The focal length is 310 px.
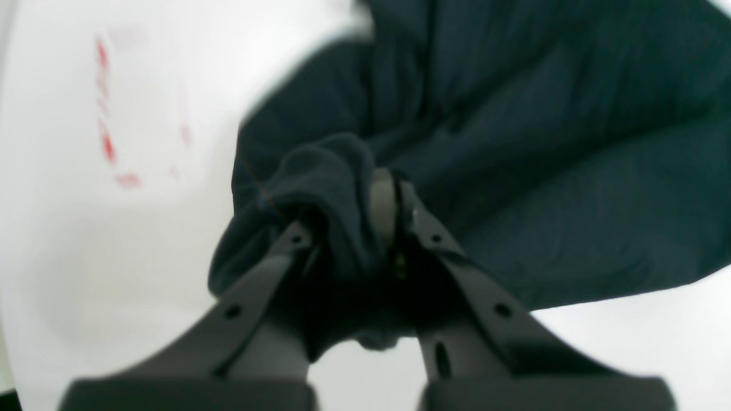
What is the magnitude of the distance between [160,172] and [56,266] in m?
0.13

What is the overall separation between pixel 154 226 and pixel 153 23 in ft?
0.64

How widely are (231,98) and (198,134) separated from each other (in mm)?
44

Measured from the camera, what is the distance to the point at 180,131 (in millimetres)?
280

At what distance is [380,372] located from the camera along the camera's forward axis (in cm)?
24.5

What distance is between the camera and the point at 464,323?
6.4cm

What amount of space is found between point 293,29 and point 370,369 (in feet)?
0.99

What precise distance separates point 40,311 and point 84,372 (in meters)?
0.07

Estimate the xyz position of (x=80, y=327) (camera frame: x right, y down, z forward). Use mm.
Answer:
(-258, 106, 271)

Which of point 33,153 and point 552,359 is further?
point 33,153

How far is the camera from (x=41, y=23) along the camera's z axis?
0.30m

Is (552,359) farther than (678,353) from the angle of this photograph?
No

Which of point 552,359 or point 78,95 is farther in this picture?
point 78,95

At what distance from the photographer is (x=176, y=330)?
0.26 m

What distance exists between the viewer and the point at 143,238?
274mm

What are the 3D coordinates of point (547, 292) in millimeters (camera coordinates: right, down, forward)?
(110, 52, 193)

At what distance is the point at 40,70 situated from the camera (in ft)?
0.97

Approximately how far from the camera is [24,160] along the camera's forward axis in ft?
0.95

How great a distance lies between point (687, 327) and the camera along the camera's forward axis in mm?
224

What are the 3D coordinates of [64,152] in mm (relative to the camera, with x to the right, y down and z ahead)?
(-289, -53, 287)

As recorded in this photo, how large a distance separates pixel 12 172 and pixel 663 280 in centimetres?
54.3
